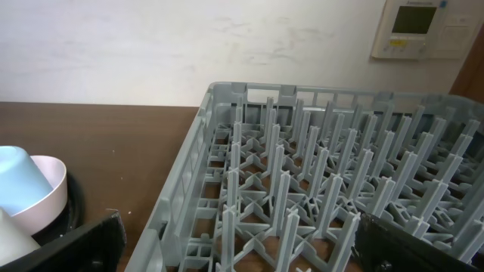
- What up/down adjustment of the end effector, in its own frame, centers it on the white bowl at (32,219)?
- down 11.9 centimetres
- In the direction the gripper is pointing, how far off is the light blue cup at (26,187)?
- approx. 14.0 centimetres
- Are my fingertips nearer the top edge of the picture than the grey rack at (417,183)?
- no
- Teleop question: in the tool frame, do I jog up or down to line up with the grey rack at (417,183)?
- down
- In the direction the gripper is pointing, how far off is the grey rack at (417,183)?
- approx. 22.5 centimetres
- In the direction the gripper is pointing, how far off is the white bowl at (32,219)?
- approx. 12.6 centimetres
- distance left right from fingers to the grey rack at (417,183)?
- right 26.0 centimetres
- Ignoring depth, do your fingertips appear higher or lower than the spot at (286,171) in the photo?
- lower
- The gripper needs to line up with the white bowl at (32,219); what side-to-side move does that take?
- left 22.3 centimetres
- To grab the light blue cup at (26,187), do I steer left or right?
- left
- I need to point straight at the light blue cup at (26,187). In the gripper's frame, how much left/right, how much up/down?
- left 23.1 centimetres / down 8.9 centimetres
